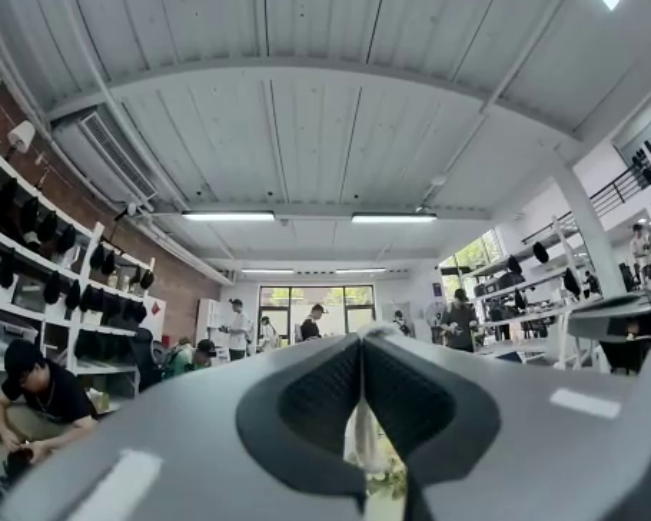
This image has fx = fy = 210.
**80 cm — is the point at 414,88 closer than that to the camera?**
no

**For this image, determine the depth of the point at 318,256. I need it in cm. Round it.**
approximately 484 cm

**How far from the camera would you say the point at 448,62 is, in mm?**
approximately 1061 mm

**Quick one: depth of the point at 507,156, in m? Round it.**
approximately 1.92 m

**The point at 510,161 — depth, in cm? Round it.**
approximately 198 cm

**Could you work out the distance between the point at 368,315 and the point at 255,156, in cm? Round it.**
approximately 418 cm

